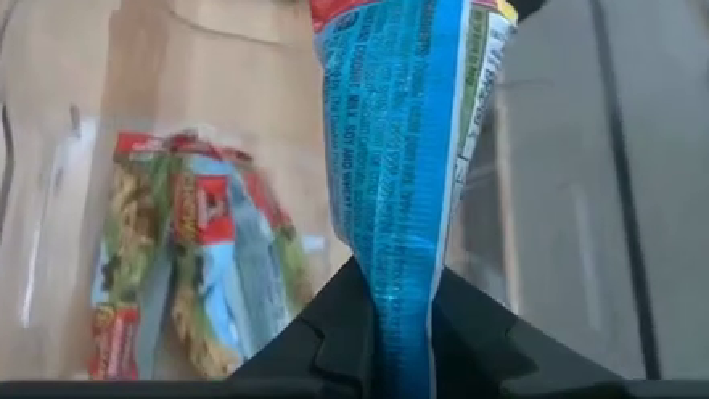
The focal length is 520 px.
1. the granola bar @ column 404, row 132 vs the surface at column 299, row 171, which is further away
the surface at column 299, row 171
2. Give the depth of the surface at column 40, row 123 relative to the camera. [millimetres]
245 mm
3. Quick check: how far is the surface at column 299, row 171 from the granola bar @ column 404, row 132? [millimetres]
224 mm
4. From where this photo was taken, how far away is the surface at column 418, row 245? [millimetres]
83 mm
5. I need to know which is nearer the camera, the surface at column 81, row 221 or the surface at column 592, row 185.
the surface at column 81, row 221
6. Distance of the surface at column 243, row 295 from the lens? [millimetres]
236 mm
